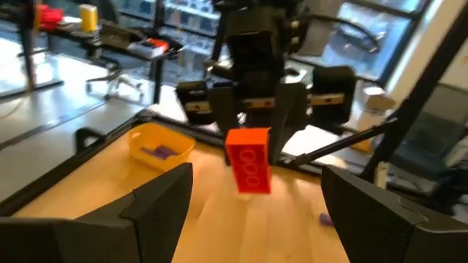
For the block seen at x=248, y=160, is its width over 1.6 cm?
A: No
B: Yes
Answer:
B
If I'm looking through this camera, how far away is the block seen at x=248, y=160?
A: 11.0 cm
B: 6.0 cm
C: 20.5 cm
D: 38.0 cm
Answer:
C
